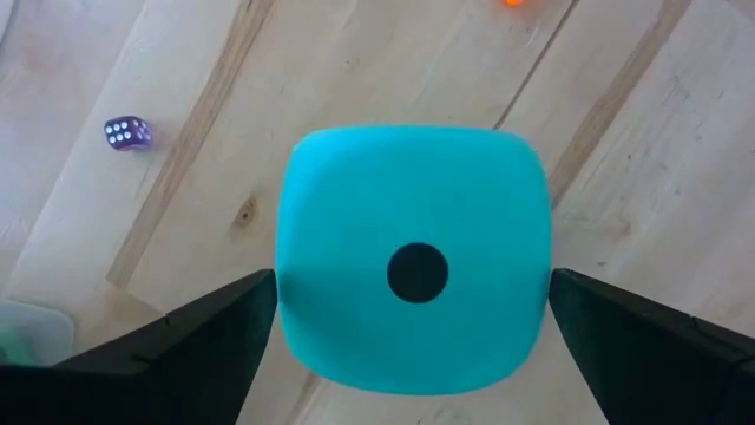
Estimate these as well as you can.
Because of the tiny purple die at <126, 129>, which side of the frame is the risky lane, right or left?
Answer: left
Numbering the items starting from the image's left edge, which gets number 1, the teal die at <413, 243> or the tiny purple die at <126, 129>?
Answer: the tiny purple die
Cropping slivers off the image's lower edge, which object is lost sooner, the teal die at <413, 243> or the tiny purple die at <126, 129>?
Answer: the teal die
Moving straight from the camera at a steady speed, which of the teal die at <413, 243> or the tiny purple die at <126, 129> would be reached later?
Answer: the tiny purple die
